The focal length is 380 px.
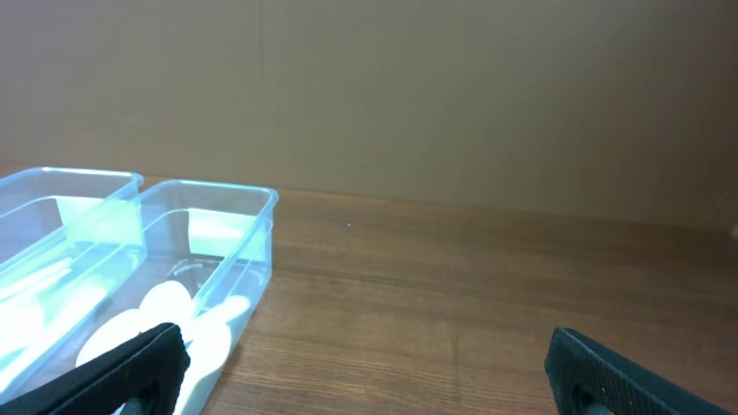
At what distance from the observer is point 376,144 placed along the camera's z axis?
0.599 meters

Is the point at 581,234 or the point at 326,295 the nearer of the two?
the point at 326,295

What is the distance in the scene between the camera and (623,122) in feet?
1.814

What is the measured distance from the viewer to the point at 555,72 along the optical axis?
0.530 m

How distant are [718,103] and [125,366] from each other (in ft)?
2.425

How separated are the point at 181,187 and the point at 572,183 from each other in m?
0.566

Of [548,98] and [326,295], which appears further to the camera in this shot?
[548,98]

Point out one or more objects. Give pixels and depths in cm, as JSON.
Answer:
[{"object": "beige wall", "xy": [462, 93], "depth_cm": 55.3}, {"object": "spoon container", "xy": [260, 249], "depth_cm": 41.6}]

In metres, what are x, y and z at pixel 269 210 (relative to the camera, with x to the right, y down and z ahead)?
(-0.094, 0.004, 0.365)

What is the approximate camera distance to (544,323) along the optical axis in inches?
14.94

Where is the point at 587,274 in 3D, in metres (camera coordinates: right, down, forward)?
(0.278, 0.086, 0.466)

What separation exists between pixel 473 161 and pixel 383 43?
0.228 meters

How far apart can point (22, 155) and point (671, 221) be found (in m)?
1.138

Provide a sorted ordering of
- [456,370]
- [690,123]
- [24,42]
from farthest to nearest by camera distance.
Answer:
[24,42] > [690,123] > [456,370]

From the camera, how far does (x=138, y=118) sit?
619 millimetres

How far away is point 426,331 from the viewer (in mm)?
360

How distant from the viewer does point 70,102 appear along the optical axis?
61.9cm

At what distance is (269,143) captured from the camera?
0.616 metres
